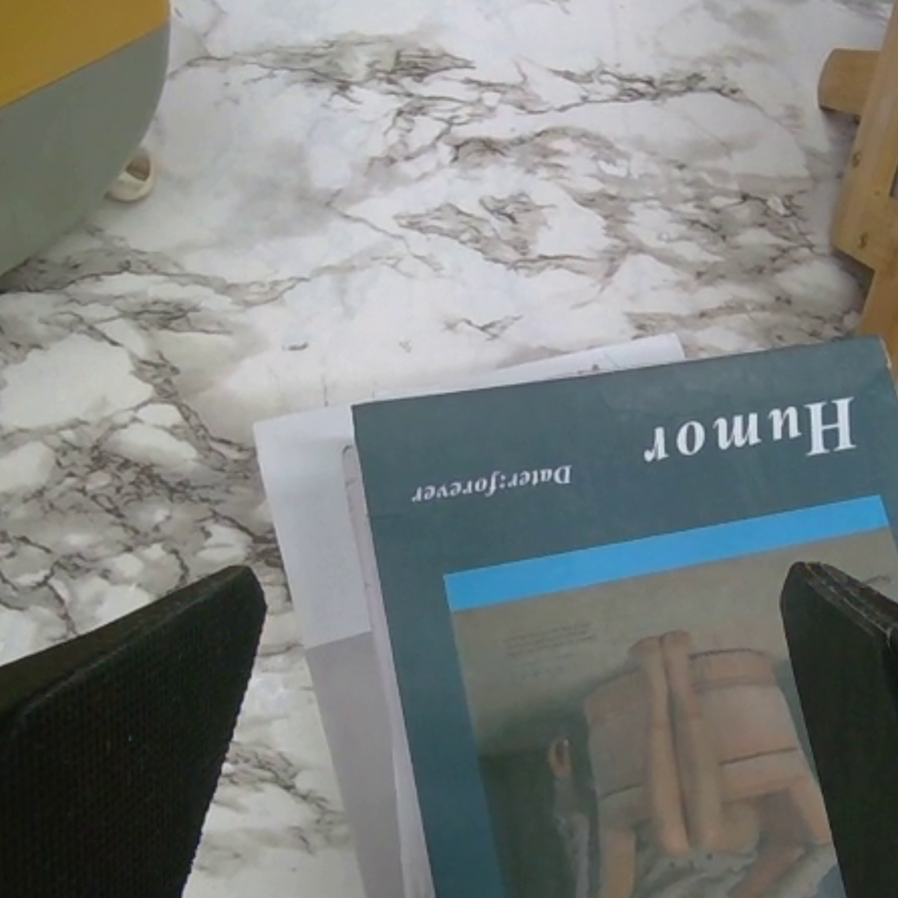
Q: Which way is the white book seen at [303, 441] from the fingertips, left or right, and how far? Reply in plain English.
A: Probably 8.8 centimetres left.
Q: fingertips—the teal book seen at [601, 508] distance? Reply in plain English.
A: It's 11.0 centimetres.
Q: Find the depth of the white book seen at [303, 441]. Reply in plain English.
A: Close to 32.2 centimetres.
